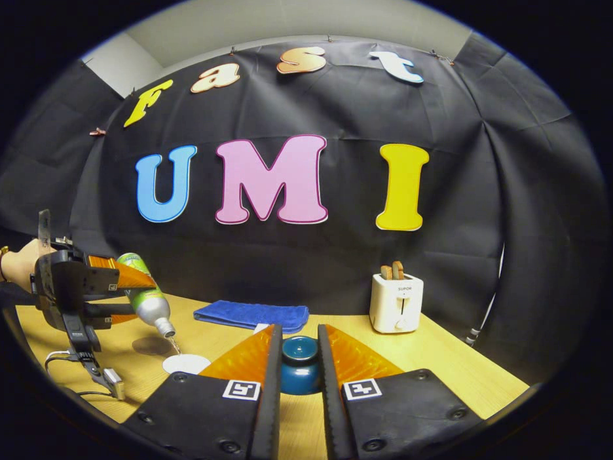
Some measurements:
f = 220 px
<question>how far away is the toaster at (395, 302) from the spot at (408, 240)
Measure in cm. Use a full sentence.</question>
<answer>The distance from the spot at (408, 240) to the toaster at (395, 302) is 22.3 cm.</answer>
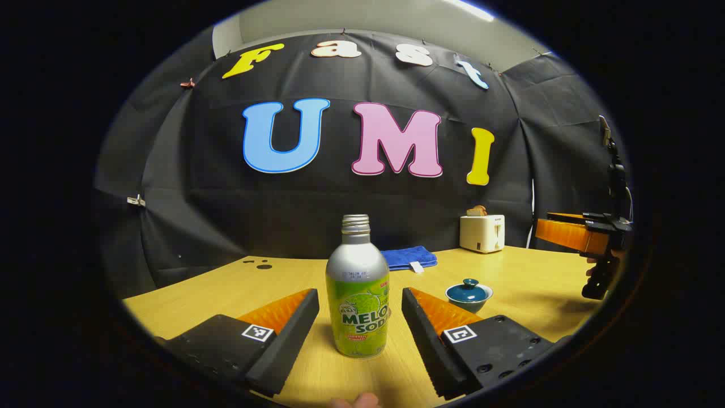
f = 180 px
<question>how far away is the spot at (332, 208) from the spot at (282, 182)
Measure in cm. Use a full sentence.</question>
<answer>The distance from the spot at (282, 182) to the spot at (332, 208) is 16.0 cm.</answer>
